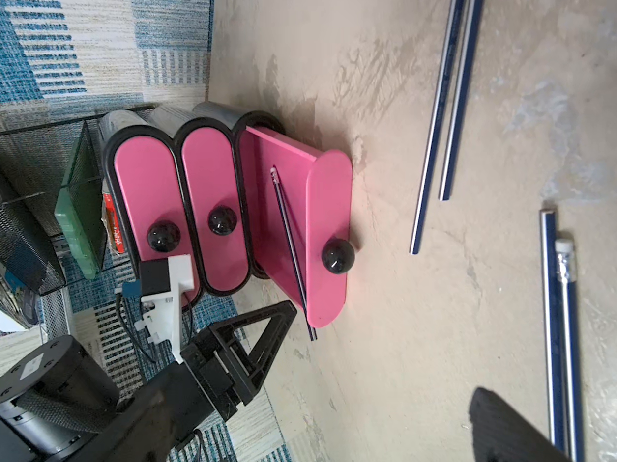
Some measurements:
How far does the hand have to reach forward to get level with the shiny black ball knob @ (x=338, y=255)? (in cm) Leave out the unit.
19.6

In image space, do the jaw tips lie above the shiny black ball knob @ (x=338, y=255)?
no

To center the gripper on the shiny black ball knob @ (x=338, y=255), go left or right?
right

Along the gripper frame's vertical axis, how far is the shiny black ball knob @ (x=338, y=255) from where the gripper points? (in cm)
down 7.0

